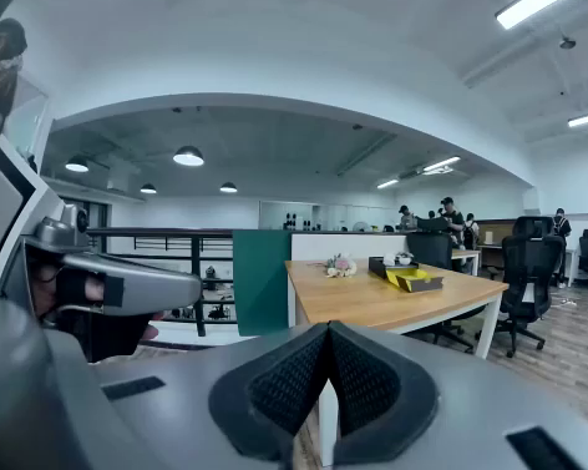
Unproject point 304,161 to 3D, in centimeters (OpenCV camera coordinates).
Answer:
(26.5, -212.2, 524.9)

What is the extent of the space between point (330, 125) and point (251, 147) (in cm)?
211.2

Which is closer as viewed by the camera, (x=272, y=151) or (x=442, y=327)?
(x=442, y=327)

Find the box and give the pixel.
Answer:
(393, 269)

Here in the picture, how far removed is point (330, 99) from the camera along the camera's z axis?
4.884 feet

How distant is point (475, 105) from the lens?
1740 millimetres

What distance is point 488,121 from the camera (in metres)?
1.789

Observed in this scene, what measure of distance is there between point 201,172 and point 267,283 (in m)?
4.852

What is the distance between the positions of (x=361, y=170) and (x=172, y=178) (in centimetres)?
562.0

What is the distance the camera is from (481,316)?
1488 millimetres

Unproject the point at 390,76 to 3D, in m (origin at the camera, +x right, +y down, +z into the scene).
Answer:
(1.016, -1.812, 1.565)

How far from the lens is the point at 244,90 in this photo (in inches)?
54.75

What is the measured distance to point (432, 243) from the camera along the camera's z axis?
4.823 feet

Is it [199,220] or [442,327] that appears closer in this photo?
[442,327]

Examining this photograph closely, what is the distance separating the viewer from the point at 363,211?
17.702 feet

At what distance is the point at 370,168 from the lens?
541.1 cm

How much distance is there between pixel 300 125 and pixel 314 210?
2384 mm

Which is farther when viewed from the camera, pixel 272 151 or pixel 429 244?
pixel 272 151
